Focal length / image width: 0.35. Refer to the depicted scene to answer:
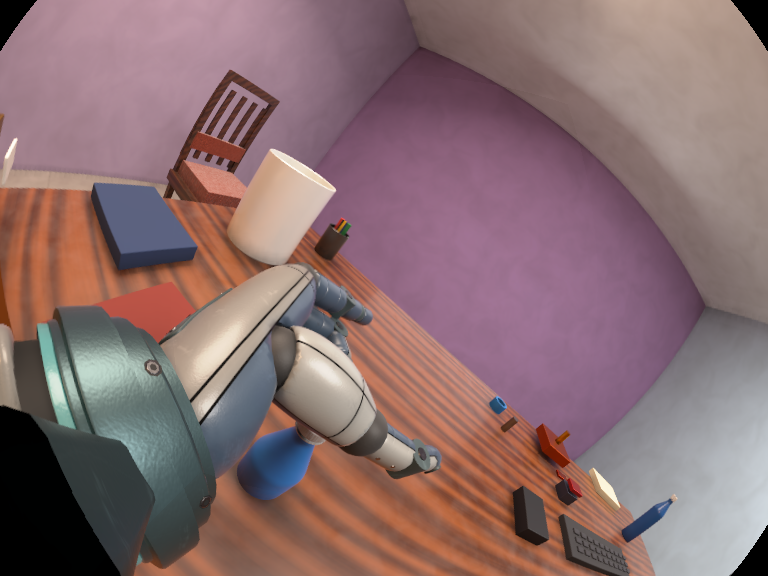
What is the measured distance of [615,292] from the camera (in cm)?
256.5

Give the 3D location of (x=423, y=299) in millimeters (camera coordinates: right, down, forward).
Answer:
(490, 143, 3343)

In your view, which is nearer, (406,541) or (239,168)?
(406,541)

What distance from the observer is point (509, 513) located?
1.160ft

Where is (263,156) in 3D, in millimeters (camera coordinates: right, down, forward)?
(-1389, -1515, 2670)

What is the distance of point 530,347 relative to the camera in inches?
117.77

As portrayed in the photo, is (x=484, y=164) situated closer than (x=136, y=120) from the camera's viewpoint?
No

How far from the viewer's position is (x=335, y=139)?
135.18 inches

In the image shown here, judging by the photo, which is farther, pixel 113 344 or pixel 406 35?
pixel 406 35

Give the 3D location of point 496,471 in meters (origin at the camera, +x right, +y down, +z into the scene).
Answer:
(0.242, 0.395, 0.457)

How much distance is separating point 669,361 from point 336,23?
19.826 ft

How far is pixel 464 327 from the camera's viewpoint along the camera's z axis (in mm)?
3224

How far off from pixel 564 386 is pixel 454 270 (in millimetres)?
2177

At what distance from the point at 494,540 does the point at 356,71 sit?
3927 millimetres

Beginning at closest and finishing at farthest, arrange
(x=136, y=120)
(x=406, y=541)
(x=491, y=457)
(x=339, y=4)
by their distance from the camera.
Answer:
(x=406, y=541) → (x=491, y=457) → (x=136, y=120) → (x=339, y=4)

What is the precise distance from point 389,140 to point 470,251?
1799 millimetres

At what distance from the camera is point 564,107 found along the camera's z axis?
2150 mm

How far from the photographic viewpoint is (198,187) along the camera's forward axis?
1.07 metres

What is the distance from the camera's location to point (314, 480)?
0.796ft

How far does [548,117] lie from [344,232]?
11.449 ft

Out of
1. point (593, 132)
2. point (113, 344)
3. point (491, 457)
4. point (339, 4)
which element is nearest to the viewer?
point (113, 344)

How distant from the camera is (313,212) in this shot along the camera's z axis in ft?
1.79

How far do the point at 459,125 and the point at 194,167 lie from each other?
304.2 centimetres
